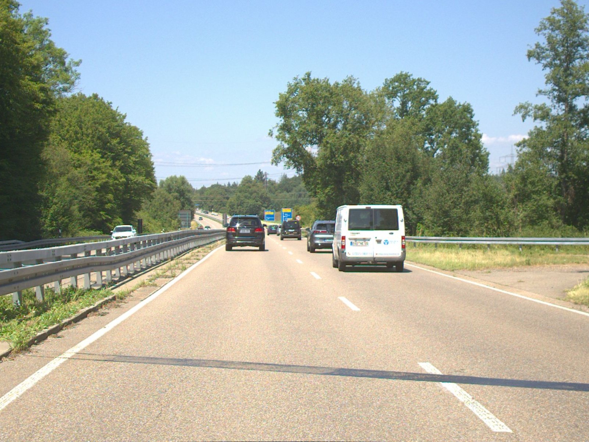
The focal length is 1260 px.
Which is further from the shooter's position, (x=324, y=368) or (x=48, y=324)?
(x=48, y=324)

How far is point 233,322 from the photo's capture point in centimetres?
1838

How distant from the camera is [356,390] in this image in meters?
10.9

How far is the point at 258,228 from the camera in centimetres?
5974

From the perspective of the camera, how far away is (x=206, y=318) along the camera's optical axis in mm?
19196

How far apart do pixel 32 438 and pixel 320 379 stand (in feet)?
12.4

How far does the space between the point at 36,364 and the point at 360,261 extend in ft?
77.5

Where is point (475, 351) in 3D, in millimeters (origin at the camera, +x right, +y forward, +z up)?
(2062, 14420, -1480)

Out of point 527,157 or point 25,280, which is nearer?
point 25,280

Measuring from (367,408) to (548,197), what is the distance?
6613 centimetres

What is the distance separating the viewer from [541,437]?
8767 millimetres

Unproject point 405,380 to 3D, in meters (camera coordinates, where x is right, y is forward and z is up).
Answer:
(1.02, 11.72, -1.47)

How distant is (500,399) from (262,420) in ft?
7.53

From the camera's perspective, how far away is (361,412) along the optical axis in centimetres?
971

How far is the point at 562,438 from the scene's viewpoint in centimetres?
866

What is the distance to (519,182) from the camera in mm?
75806

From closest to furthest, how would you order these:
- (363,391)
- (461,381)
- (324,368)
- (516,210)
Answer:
(363,391) < (461,381) < (324,368) < (516,210)

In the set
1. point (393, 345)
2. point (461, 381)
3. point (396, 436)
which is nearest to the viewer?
point (396, 436)

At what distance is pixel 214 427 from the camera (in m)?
9.05

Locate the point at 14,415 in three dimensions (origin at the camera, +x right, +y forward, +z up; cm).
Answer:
(-212, 951, -146)

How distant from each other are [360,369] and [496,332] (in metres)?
5.06

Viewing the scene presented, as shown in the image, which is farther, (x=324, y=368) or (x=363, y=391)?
(x=324, y=368)

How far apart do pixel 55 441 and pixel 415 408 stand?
9.93ft
